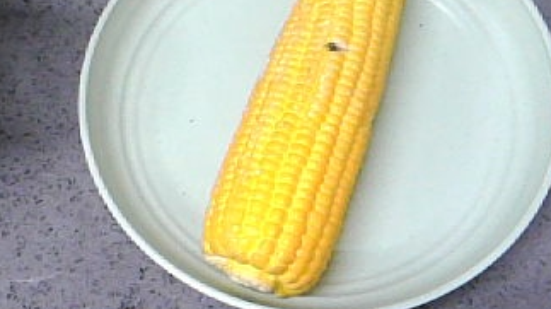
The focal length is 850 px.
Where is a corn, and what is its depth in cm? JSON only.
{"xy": [292, 163], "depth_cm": 31.3}
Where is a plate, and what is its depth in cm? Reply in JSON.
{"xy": [459, 168], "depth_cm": 35.1}
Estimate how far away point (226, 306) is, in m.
0.343
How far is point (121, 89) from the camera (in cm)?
36.8
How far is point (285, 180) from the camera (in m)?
0.310
